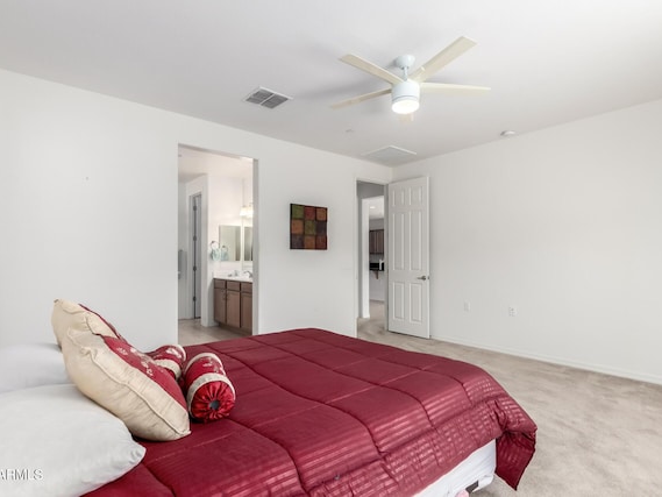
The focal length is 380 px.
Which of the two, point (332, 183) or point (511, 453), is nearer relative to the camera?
point (511, 453)

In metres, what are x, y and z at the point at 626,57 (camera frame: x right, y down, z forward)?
(2.16, -1.39, 2.74)

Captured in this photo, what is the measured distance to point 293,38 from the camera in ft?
8.19

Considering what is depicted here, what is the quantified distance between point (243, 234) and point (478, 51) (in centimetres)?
514

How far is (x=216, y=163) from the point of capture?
5.63 meters

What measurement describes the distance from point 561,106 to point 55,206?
4632mm

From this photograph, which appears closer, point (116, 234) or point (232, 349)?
point (232, 349)

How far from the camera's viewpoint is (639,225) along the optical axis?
3.63 m

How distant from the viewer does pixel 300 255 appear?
15.9ft

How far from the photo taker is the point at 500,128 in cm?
424

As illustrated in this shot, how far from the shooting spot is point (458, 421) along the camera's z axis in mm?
1678

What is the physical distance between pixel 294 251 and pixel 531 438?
3368mm

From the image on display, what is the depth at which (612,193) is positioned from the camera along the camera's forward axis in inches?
150

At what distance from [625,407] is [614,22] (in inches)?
108

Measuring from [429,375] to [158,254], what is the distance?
9.35 feet

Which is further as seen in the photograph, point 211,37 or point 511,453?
point 211,37

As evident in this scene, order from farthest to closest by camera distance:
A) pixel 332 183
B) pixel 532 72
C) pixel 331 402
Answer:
pixel 332 183 > pixel 532 72 > pixel 331 402

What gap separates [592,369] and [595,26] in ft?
10.6

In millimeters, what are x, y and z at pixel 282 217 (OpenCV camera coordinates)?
(-604, -388, 4671)

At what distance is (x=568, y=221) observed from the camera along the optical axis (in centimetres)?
411

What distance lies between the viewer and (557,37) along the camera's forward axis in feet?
8.17

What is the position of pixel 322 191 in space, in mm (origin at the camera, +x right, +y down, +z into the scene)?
(-110, -772, 5114)

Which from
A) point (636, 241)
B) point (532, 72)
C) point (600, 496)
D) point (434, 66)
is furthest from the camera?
point (636, 241)
